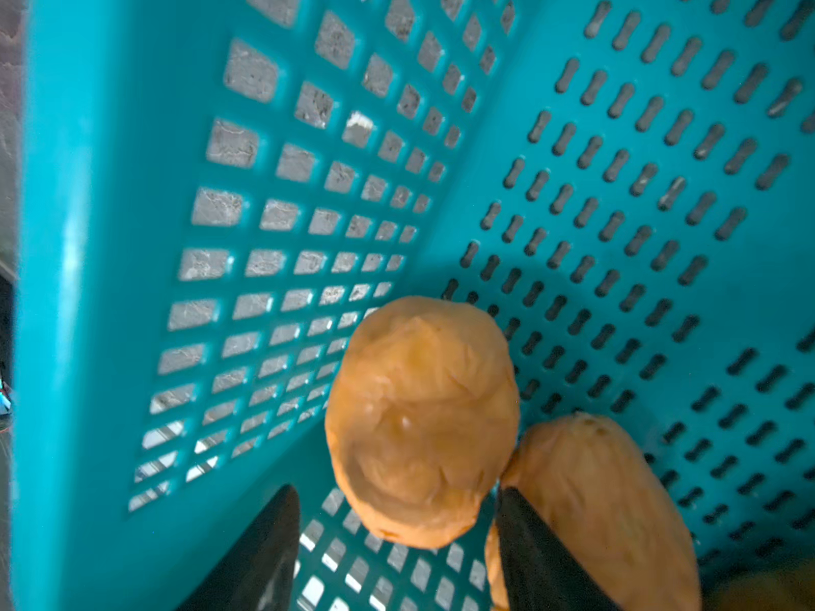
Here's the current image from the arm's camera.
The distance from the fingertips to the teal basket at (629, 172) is 11.2 cm.
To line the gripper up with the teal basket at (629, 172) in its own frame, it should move 6.8 cm to the right and 7.5 cm up.
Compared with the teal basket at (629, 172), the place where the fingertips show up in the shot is lower.
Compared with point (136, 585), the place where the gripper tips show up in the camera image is higher.
